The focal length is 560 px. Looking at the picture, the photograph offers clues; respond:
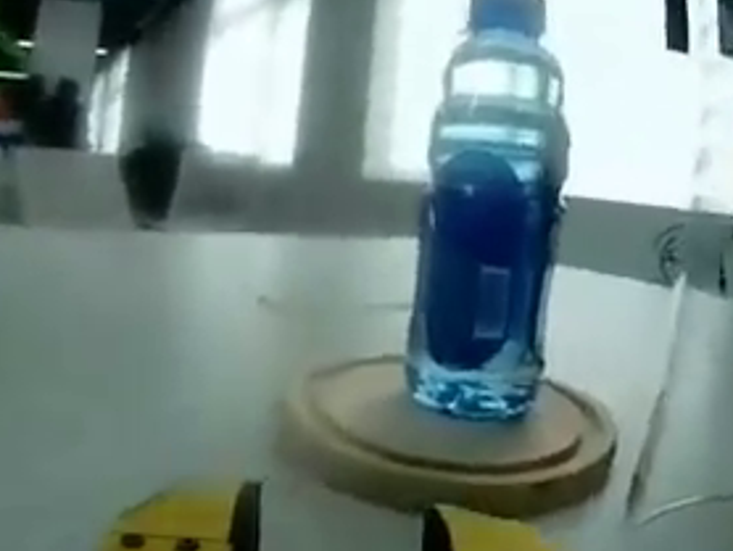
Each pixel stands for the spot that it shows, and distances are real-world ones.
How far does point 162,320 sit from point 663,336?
21.01 inches

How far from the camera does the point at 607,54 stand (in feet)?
4.949

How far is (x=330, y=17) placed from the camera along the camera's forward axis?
2652 mm

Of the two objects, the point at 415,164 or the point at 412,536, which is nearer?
the point at 412,536

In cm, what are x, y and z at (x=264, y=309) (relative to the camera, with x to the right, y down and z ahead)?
(-10.0, 3.4, 54.6)

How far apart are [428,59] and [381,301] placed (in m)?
1.752

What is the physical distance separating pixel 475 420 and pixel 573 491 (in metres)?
0.063

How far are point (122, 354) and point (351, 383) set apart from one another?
0.542 ft

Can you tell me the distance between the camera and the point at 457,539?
0.097 m

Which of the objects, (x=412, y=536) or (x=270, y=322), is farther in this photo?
(x=270, y=322)

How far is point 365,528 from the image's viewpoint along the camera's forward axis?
19.4cm

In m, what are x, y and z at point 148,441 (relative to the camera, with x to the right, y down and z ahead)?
(-0.101, 0.078, 0.238)

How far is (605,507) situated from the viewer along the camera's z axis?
213mm

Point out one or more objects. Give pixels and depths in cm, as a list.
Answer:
- blue Mizone bottle (478, 270): 24.9 cm

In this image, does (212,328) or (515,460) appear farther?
(212,328)

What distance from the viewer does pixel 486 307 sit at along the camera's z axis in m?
0.252

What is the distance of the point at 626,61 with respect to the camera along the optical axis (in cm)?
146.5

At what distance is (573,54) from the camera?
161.0 cm
